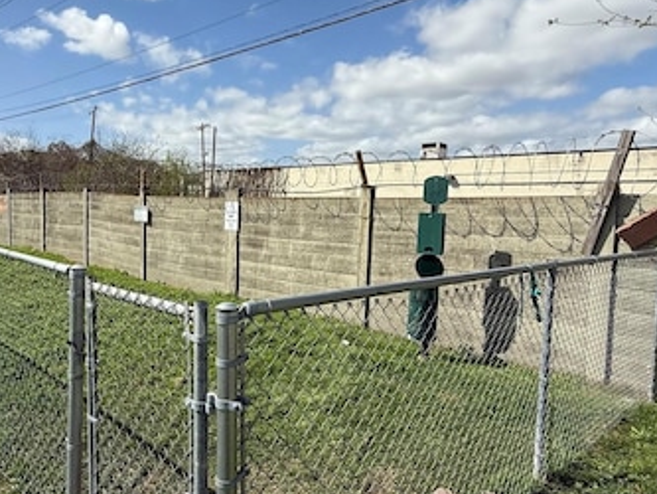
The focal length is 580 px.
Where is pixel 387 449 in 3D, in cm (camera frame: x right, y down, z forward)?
(33, 123, 365)

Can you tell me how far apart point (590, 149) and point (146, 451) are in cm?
518

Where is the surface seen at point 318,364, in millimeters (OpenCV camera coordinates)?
(-119, 1012, 5051)

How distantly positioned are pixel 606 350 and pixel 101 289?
13.1ft

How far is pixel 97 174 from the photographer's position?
52.8ft

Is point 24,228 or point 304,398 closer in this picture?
point 304,398

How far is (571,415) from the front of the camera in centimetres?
402

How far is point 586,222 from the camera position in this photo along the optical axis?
17.9ft

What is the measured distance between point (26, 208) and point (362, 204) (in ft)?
37.0

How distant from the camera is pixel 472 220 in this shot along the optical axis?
6.08 metres

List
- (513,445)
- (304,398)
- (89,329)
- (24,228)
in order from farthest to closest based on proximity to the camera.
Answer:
1. (24,228)
2. (304,398)
3. (513,445)
4. (89,329)

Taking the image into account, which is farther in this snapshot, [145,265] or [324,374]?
[145,265]

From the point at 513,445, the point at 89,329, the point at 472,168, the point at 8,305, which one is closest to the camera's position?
the point at 89,329

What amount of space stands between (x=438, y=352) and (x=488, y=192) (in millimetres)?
15106

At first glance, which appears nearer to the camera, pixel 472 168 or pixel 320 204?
pixel 320 204

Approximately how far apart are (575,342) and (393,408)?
172 centimetres

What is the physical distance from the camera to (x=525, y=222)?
5814mm

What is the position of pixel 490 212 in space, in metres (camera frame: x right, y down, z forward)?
(1.52, -0.34, 5.99)

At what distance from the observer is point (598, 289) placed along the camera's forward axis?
15.4 feet

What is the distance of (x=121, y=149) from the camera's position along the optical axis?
17785 millimetres

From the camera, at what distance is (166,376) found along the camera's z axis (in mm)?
4581

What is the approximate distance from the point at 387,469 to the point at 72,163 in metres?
24.1

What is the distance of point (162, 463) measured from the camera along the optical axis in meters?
3.15
